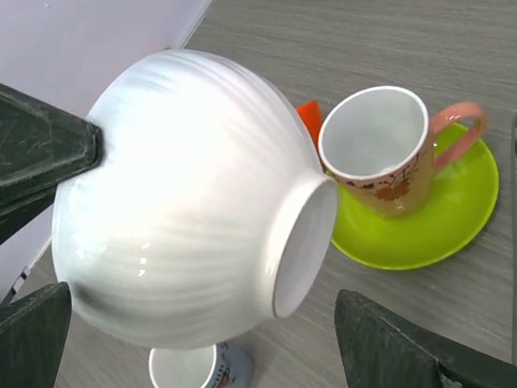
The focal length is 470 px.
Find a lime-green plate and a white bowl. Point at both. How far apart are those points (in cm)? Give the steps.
Lime-green plate: at (393, 244), depth ~ 41.0 cm
White bowl: at (194, 224), depth ~ 13.9 cm
Offset in the image plane ~ 16.9 cm
Depth offset = 41.0 - 13.9 = 27.1 cm
Straight-line distance = sqrt(offset in the image plane**2 + depth offset**2) = sqrt(16.9**2 + 27.1**2) = 31.9 cm
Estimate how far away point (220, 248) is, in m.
0.142
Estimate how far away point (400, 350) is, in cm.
10.0
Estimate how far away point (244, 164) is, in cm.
14.1
